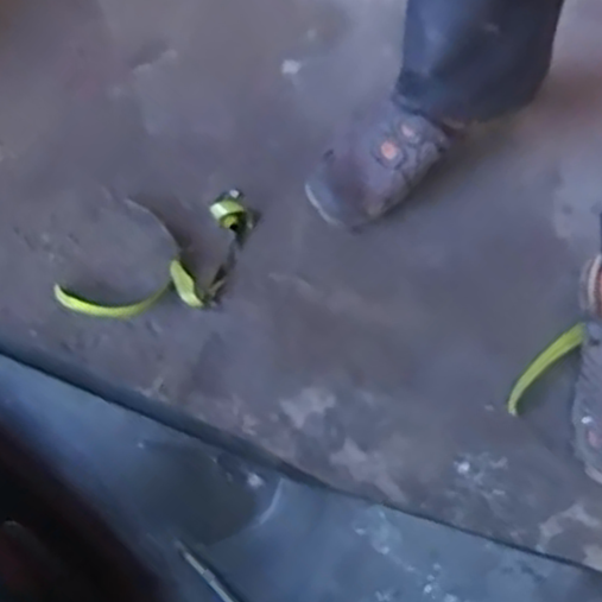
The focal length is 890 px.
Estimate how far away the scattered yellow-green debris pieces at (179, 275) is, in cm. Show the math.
Endpoints: (66, 308), (250, 210)
True span: about 23.4 cm
Span in the image = sqrt((250 - 66)^2 + (308 - 210)^2) = 208 px
Distance = focal length * true span / span in the image = 890 * 23.4 / 208 = 100.1 cm
